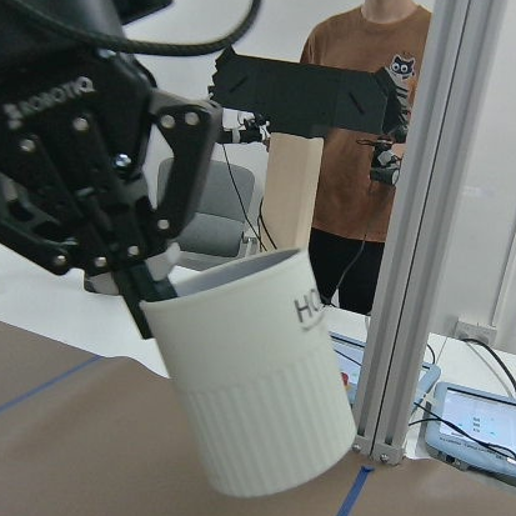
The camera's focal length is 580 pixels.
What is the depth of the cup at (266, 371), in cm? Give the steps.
Real size ≈ 7.0 cm
Edges: (182, 405), (331, 346)
Size in pixels = √((331 − 182)² + (405 − 346)²) = 160 px
Depth = focal length × real size ÷ size in pixels = 580 × 7.0 ÷ 160 = 25.4 cm
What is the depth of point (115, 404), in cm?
69.2
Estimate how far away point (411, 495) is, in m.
0.607
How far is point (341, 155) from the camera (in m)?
1.612
